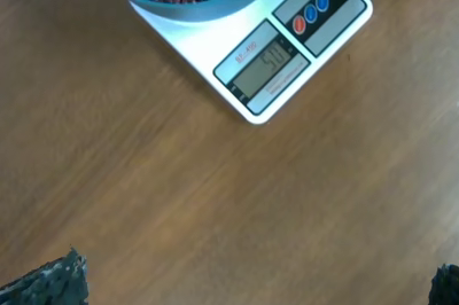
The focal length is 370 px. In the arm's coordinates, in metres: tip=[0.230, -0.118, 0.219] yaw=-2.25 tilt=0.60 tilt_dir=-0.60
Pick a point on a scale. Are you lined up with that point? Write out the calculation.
Scale: at (257, 51)
Going straight down, the gripper lands at: (276, 226)
Offset right in the image ≈ -0.017 m
Offset up in the image ≈ 0.151 m
Image right, in the arm's axes = (cos(yaw), sin(yaw)) = (cos(-2.25), sin(-2.25)) = (-0.628, -0.778)
Image up, in the arm's axes = (-sin(yaw), cos(yaw)) = (0.778, -0.628)
Move = offset right * image right + offset up * image up = -0.017 * (-0.628, -0.778) + 0.151 * (0.778, -0.628) = (0.128, -0.082) m
New position = tip + move = (0.230, -0.118) + (0.128, -0.082) = (0.358, -0.200) m
Length of the move = sqrt(0.128^2 + (-0.082)^2) = 0.152 m
Lined up (within 0.02 m)? 0.152 >= 0.02, so no
